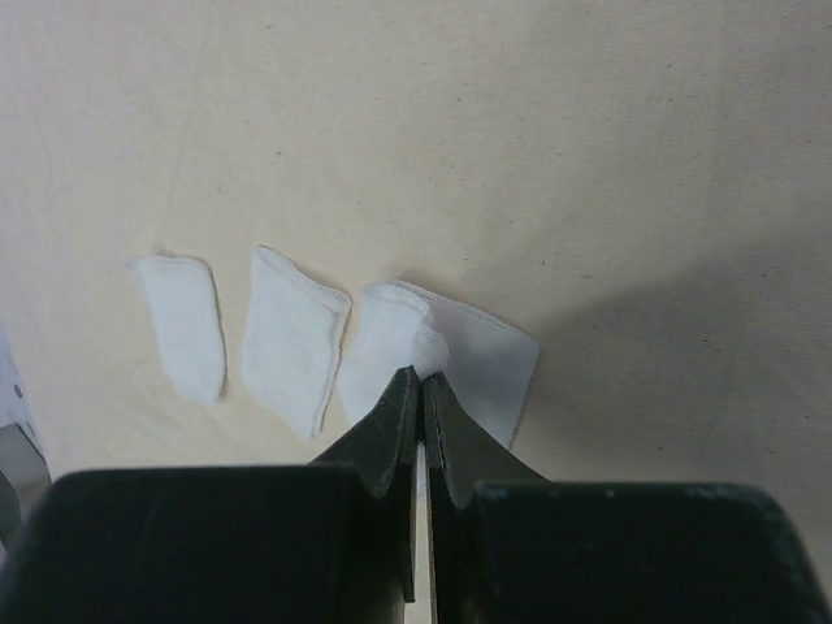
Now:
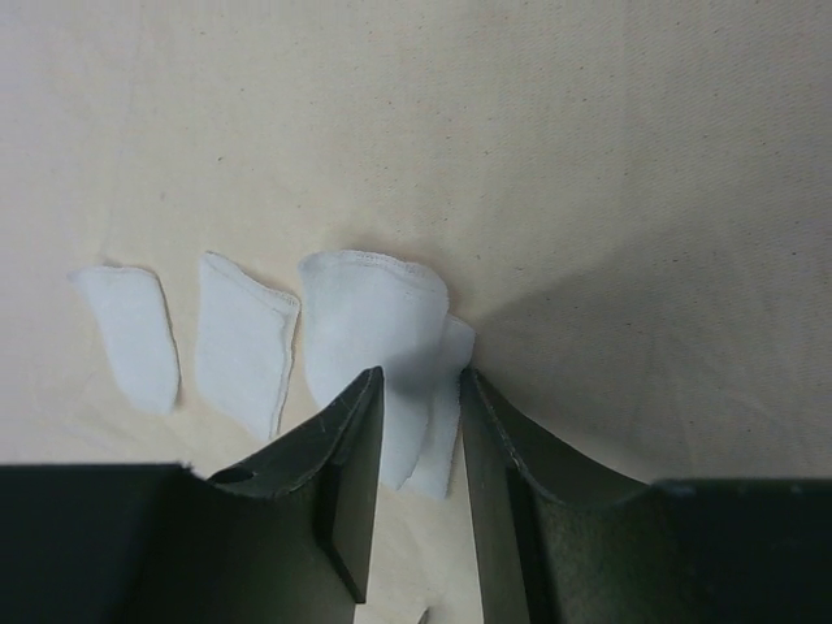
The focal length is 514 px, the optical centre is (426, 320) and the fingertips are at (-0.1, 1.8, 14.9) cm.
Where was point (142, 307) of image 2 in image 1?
[193, 297]
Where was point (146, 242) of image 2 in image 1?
[201, 233]
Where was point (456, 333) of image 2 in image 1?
[518, 347]
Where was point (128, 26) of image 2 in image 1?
[195, 20]
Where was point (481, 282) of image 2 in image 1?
[544, 290]
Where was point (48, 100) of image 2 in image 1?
[115, 92]
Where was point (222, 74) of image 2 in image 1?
[286, 68]
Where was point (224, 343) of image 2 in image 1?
[272, 338]
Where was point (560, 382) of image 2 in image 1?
[624, 399]
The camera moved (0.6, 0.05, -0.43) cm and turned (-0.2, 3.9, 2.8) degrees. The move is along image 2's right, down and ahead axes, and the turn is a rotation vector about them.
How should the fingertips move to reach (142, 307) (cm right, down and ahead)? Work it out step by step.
Same point in image 1: (193, 297)
Lens distortion: small
Corrected for the turn = (193, 297) rotated by (0.2, -3.9, -2.8) degrees = (148, 307)
Parallax in x = 148 - 142 = 6 px, too small to triangulate
Depth by eye ~ 22.3 cm
Right of the camera ~ -12.5 cm
Down from the camera ~ -0.6 cm
Offset = (right, down, depth) - fingertips = (-12.5, -0.6, 22.3) - (-0.1, 1.8, 14.9) = (-12.4, -2.4, 7.4) cm
Would closing now pinch that exact spot? no
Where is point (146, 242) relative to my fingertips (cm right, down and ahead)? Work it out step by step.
Same point in image 1: (201, 233)
Lens distortion: small
Corrected for the turn = (201, 233) rotated by (0.2, -3.9, -2.8) degrees = (154, 241)
Parallax in x = 154 - 146 = 8 px, too small to triangulate
Depth by eye ~ 20.8 cm
Right of the camera ~ -11.5 cm
Down from the camera ~ -3.2 cm
Offset = (right, down, depth) - fingertips = (-11.5, -3.2, 20.8) - (-0.1, 1.8, 14.9) = (-11.4, -5.0, 5.9) cm
Would closing now pinch that exact spot? no
